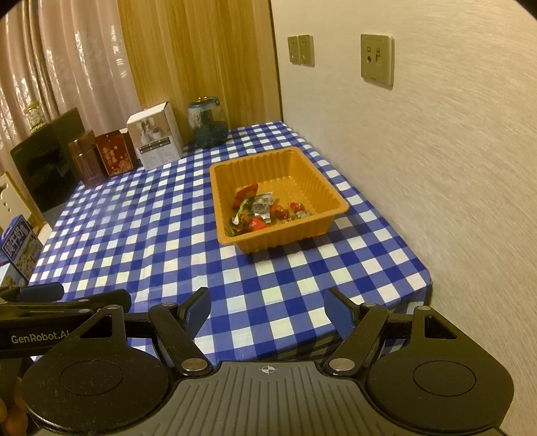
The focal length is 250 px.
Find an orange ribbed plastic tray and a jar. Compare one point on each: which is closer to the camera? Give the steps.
Orange ribbed plastic tray: at (284, 173), depth ≈ 59.4 cm
Jar: at (205, 117), depth ≈ 72.7 cm
Depths: 59.4 < 72.7
Closer: orange ribbed plastic tray
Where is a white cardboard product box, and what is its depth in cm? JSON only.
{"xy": [153, 130], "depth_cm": 67.8}
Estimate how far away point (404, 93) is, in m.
0.292
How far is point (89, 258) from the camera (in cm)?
47.2
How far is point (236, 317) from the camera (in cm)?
34.2
